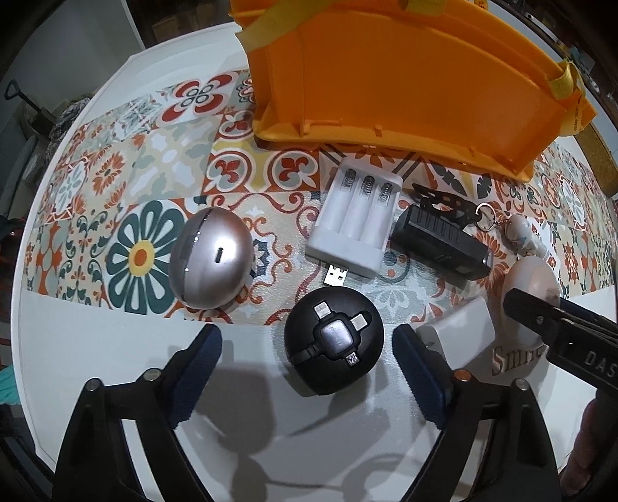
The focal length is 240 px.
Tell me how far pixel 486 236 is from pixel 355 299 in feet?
0.453

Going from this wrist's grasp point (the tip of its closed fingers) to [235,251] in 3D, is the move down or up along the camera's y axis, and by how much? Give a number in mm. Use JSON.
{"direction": "up", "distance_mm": 41}

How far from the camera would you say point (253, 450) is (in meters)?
0.120

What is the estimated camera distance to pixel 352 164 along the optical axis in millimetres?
154

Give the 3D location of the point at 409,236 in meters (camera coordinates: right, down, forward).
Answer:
(0.062, -0.016, 0.134)

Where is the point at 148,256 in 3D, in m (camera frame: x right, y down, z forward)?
(-0.122, -0.005, 0.155)

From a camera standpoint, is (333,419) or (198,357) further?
(333,419)

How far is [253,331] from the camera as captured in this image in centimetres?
14.2

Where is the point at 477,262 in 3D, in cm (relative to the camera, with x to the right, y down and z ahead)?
(11.0, 0.0, 12.4)

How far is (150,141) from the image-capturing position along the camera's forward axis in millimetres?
189

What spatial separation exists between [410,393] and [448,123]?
0.204 m

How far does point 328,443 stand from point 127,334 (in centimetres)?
16.6

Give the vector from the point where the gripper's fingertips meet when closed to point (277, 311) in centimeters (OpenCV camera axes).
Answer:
(-1.8, -0.5, 1.5)

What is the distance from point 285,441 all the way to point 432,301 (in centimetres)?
13.7

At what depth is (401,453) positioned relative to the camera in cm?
11.7

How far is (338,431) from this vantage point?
0.408 ft

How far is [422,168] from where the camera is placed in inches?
6.88

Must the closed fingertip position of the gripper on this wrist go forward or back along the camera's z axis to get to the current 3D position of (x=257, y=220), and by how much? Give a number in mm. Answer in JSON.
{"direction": "forward", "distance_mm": 31}

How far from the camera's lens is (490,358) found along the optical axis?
5.23 inches

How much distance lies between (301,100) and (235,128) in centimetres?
7.9

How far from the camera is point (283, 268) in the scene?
0.500ft

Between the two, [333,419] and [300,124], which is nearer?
[333,419]

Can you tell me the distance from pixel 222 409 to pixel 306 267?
0.364 ft

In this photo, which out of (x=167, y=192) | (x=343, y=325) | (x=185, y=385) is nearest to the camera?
(x=185, y=385)

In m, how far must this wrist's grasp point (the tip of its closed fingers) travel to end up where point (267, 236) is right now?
0.065

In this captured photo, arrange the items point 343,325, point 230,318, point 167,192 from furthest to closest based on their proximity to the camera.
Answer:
point 167,192 > point 230,318 > point 343,325

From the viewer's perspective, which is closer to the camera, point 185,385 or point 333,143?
point 185,385
